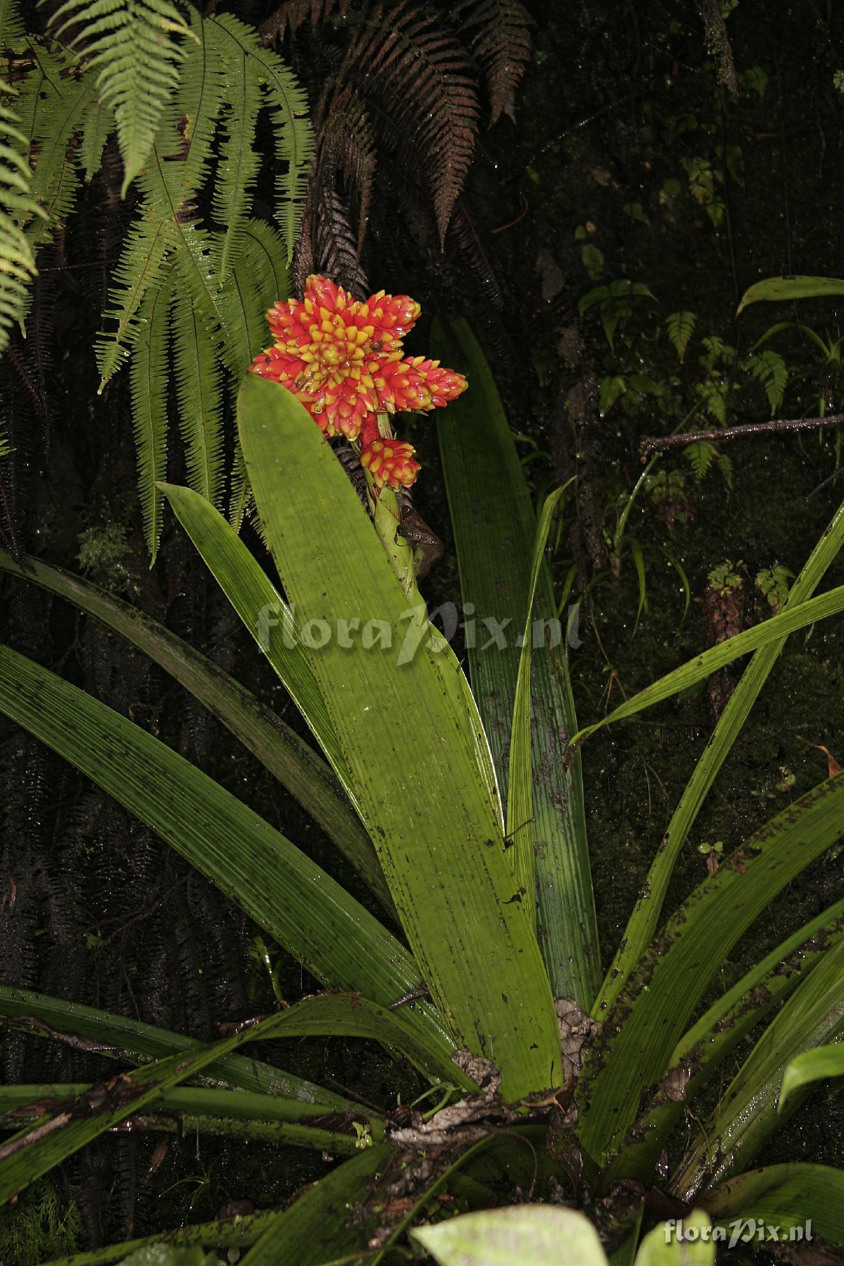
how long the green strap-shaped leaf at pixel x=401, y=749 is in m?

0.450 m

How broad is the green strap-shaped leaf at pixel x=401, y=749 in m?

0.072 m

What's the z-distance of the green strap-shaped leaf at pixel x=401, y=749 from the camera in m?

0.574 m

